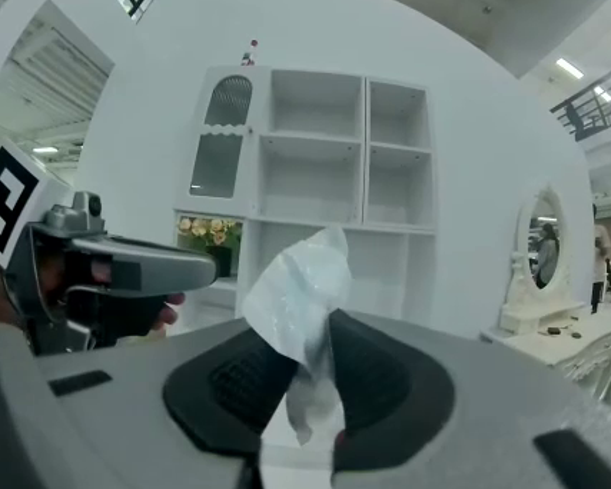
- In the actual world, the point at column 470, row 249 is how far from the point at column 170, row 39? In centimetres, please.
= 235.8
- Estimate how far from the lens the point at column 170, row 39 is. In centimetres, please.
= 96.3
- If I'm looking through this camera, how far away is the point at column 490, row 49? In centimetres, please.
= 250.7
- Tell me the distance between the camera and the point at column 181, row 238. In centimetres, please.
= 77.2
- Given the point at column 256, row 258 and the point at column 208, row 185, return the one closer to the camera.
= point at column 208, row 185
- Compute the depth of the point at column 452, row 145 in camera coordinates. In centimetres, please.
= 93.8
